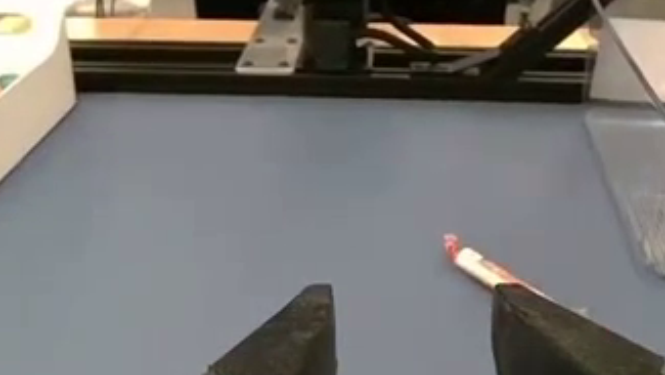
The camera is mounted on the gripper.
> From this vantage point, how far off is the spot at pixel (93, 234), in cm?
Approximately 42.0 centimeters.
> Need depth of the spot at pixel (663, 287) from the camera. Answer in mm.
Its depth is about 363 millimeters.
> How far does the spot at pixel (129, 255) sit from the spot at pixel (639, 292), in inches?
It comes to 11.7 inches.
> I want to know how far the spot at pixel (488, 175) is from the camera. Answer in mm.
The depth is 465 millimeters.
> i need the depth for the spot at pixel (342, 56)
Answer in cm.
It's about 56.3 centimeters away.
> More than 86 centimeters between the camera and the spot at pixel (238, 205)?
no
